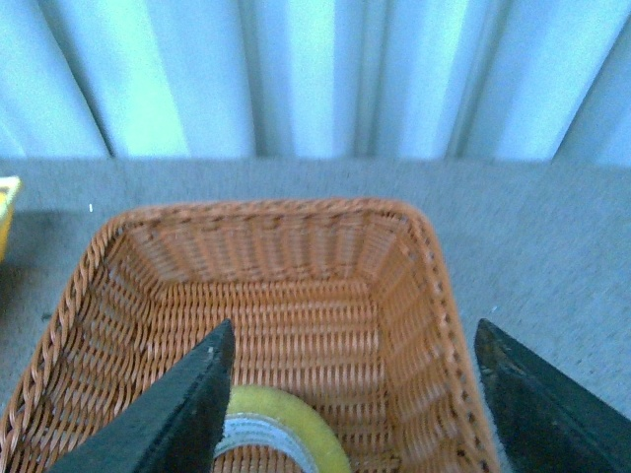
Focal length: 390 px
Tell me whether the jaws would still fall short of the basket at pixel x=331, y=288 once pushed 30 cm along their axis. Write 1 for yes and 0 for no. 0
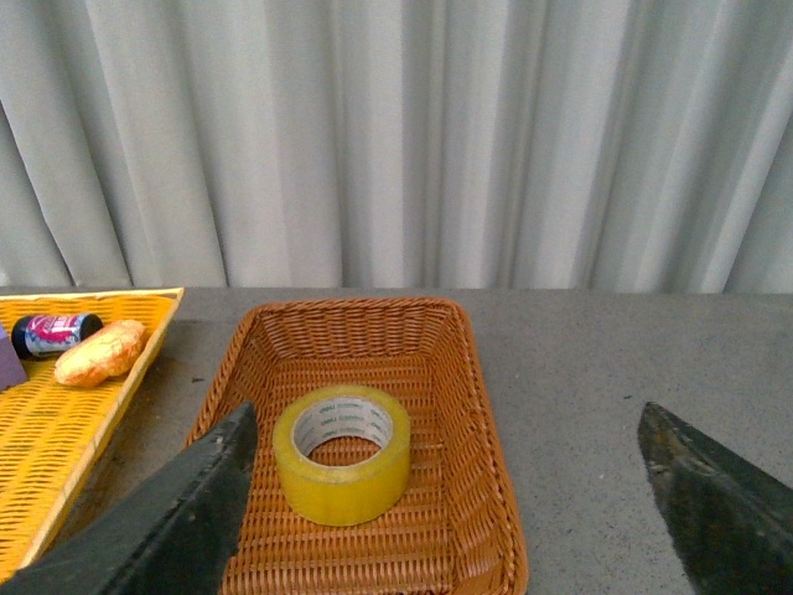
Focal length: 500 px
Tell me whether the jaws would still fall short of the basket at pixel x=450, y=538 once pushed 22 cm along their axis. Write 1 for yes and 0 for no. 0
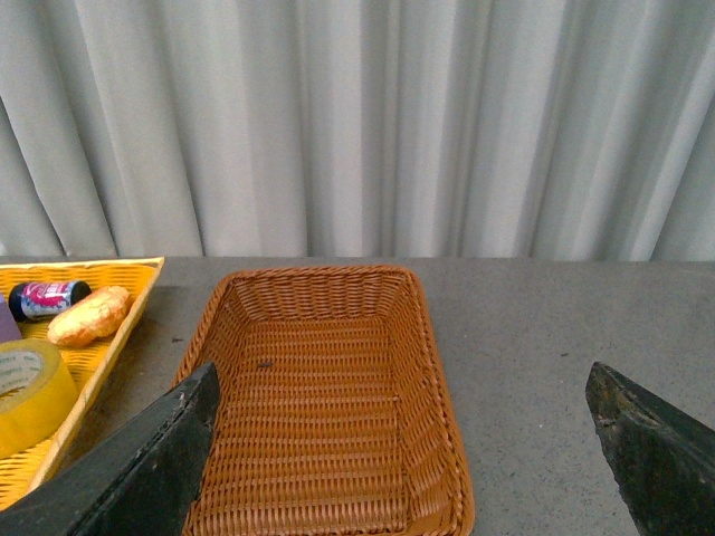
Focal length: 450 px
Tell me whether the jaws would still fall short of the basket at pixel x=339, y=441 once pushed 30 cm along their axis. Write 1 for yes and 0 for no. 0
